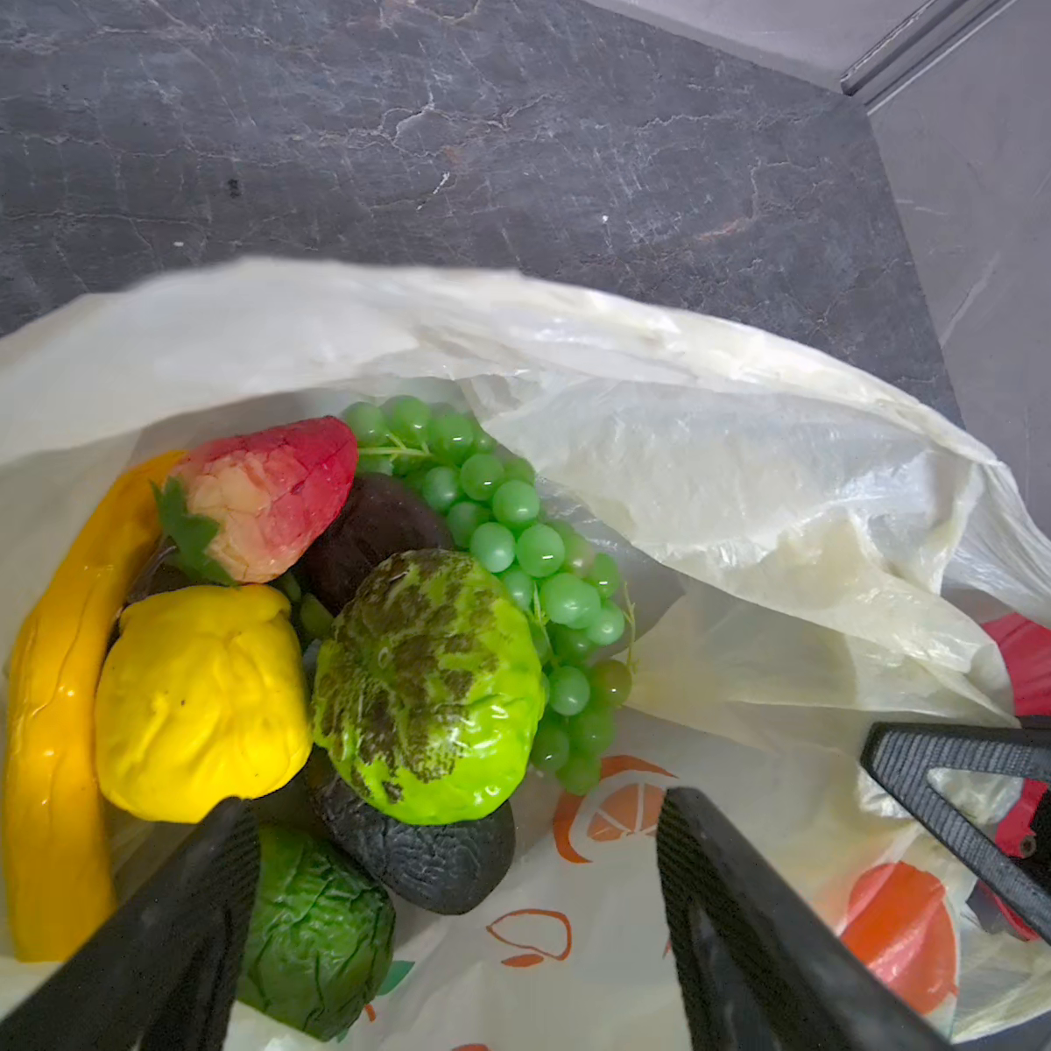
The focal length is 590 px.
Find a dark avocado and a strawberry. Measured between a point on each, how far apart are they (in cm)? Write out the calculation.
Dark avocado: pixel (441, 866), depth ≈ 19.6 cm
Strawberry: pixel (266, 483), depth ≈ 18.1 cm
Difference across the image ≈ 13.0 cm
Depth difference = 19.6 − 18.1 = 1.5 cm
Straight-line distance = √(difference across the image² + depth difference²) = √(13.0² + 1.5²) = 13.1 cm
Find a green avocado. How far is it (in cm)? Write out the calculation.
Position in the image: (430, 676)
Edges: (337, 618), (527, 760)
Apparent size = √((527 − 337)² + (760 − 618)²) = 237 px
Actual size ≈ 6.9 cm
Distance = focal length × actual size / apparent size = 590 × 6.9 / 237 = 17.2 cm
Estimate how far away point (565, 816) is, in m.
0.239
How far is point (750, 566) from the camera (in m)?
0.186
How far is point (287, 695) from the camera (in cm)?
18.0
